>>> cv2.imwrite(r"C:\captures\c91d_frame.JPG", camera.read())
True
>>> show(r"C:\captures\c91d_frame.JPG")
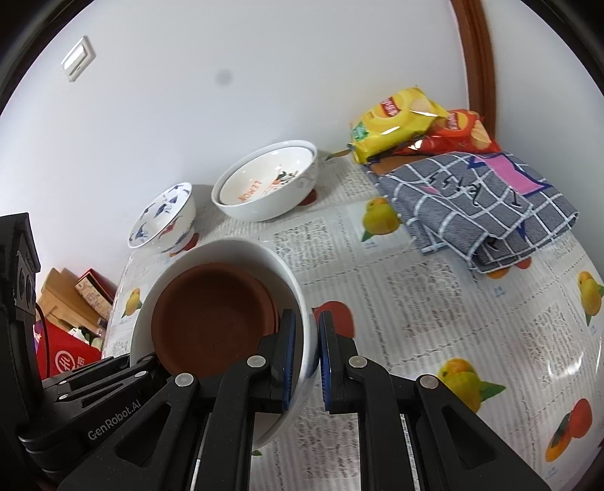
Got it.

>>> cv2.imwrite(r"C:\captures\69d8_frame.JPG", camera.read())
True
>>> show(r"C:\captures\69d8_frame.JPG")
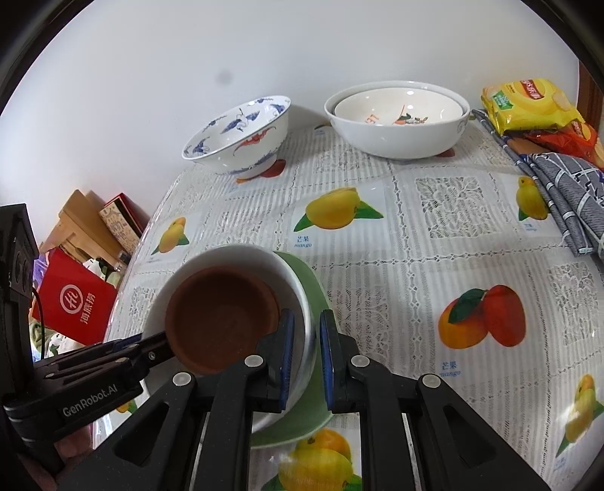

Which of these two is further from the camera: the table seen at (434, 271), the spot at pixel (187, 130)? spot at pixel (187, 130)
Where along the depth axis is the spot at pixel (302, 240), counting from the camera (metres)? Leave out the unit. 0.225
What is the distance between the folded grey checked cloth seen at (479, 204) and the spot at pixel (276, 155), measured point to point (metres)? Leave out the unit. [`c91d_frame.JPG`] 0.366
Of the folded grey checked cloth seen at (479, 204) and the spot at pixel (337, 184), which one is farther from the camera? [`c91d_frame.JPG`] spot at pixel (337, 184)
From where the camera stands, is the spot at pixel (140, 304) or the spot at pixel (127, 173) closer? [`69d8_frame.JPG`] spot at pixel (140, 304)
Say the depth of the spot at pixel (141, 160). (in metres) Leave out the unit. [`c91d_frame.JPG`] 0.386
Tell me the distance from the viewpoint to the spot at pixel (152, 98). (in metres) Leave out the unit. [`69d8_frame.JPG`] 0.308
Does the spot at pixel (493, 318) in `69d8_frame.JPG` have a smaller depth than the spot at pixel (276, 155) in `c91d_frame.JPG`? yes
